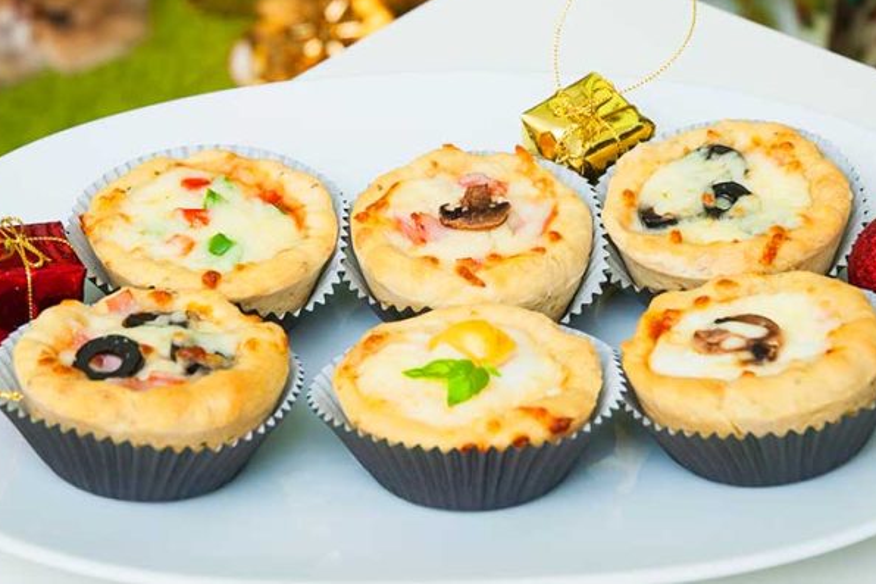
The object referred to as the golden brown pastry crust @ [163, 402] is roughly 62 mm long.
Checking the gold gift box ornament @ [594, 97] against the gray paper cupcake liner @ [133, 458], the one with less depth is the gray paper cupcake liner.
Seen from the camera, the mini pizza cupcake @ [147, 390] lies at a depth of 628 mm.
